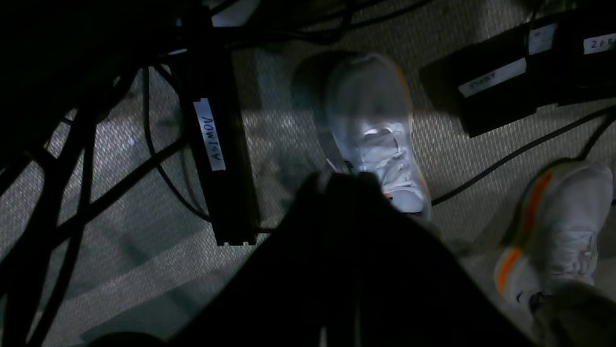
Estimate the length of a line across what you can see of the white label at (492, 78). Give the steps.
Physical size ≈ 8.7 cm
Edge pixels: (460, 92), (526, 64)
Size in the image = √((526 − 460)² + (92 − 64)²) = 72 px
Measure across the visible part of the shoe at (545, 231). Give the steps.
Physical size ≈ 12.5 cm
Edge pixels: (512, 224), (596, 243)
Size in the image = √((596 − 512)² + (243 − 224)²) = 86 px
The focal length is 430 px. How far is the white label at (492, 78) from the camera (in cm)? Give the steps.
Distance = focal length × physical size / size in the image = 430 × 8.7 / 72 = 52.0 cm
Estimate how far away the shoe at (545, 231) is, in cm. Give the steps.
Distance = focal length × physical size / size in the image = 430 × 12.5 / 86 = 62.5 cm
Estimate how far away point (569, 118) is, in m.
0.597
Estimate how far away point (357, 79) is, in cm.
50.5
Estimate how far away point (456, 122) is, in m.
0.589
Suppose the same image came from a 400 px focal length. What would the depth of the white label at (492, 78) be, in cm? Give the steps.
Distance = focal length × physical size / size in the image = 400 × 8.7 / 72 = 48.3 cm
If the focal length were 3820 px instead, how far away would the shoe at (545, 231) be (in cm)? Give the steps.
Distance = focal length × physical size / size in the image = 3820 × 12.5 / 86 = 555.2 cm
